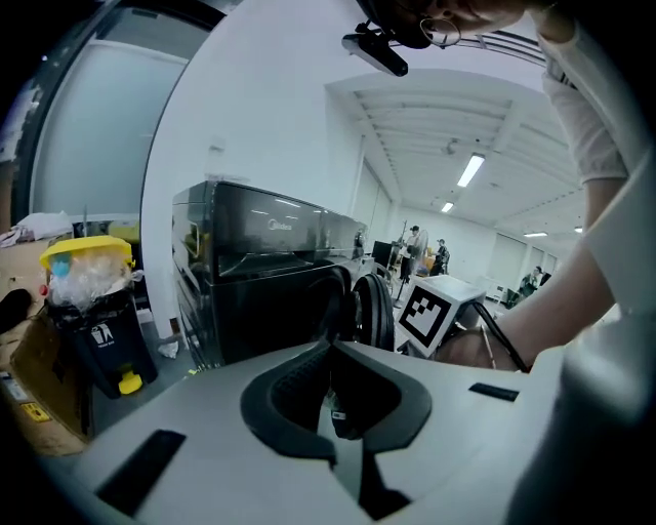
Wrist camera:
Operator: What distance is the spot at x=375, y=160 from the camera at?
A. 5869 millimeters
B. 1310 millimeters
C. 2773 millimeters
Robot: C
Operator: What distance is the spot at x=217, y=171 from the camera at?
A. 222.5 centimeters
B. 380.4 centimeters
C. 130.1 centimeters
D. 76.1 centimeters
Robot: D
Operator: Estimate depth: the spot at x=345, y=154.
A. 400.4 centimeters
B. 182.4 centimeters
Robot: B
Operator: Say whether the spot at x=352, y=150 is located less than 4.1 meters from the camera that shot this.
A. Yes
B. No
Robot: A
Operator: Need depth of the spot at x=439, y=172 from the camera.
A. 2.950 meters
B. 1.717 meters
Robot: A
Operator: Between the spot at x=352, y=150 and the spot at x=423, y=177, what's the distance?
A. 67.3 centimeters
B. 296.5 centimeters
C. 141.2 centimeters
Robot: B
